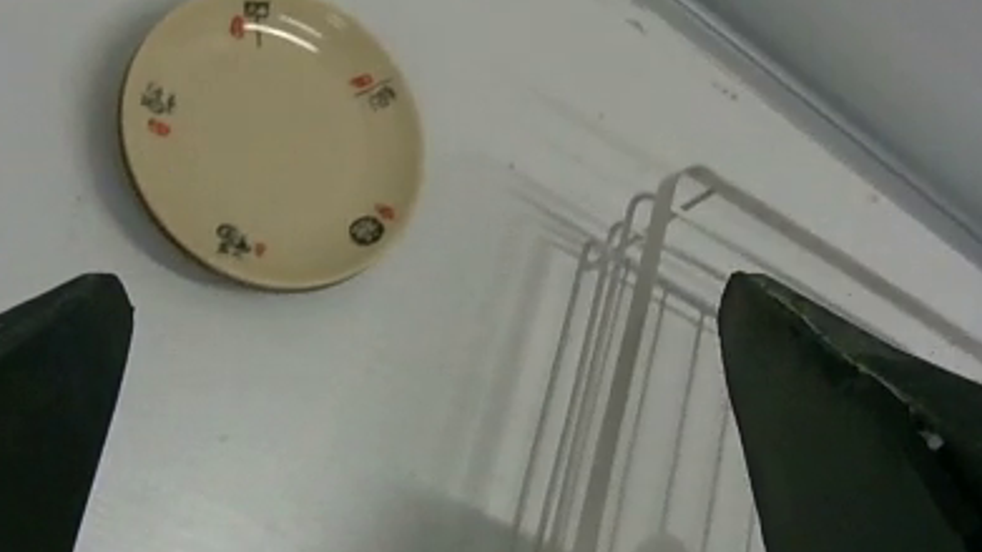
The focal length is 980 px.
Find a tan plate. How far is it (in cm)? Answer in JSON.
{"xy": [267, 116], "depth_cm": 47.1}
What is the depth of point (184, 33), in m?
0.451
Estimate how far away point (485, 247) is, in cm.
52.6
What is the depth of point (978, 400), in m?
0.092
